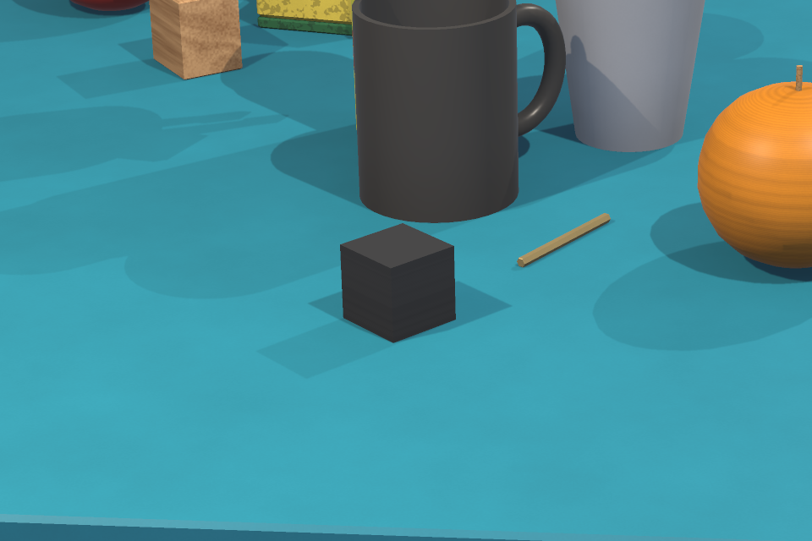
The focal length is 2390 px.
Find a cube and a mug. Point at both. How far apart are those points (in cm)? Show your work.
Cube: at (397, 282), depth: about 91.8 cm
Mug: at (445, 104), depth: about 101.3 cm
Offset across the image: about 7.8 cm
Depth offset = 101.3 - 91.8 = 9.5 cm
Straight-line distance = sqrt(offset across the image^2 + depth offset^2) = sqrt(7.8^2 + 9.5^2) = 12.3 cm
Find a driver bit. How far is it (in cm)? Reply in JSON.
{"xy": [563, 240], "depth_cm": 100.5}
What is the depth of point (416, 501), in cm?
81.1
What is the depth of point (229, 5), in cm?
121.4
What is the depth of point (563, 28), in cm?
109.7
